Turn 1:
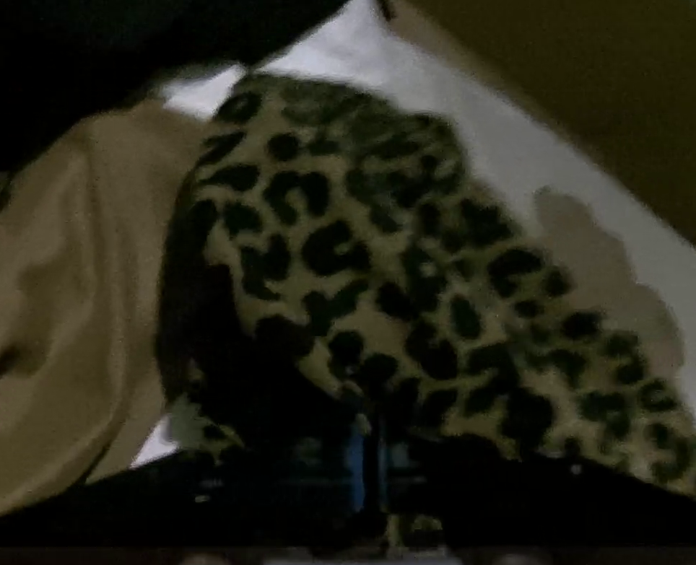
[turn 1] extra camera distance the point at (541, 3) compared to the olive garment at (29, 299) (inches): 12.0
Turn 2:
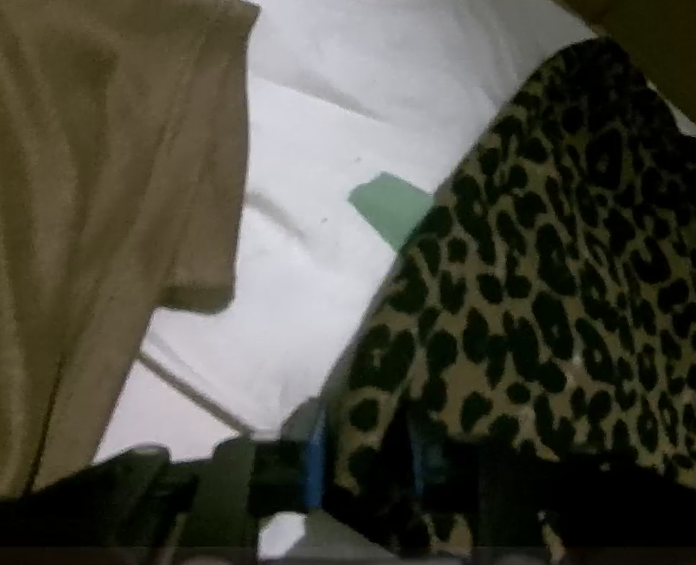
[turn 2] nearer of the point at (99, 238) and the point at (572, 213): point at (99, 238)
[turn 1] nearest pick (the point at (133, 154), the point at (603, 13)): point at (133, 154)
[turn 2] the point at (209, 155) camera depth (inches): 6.8
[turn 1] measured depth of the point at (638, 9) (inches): 17.5
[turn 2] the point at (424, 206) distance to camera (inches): 9.3
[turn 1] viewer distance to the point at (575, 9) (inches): 18.8
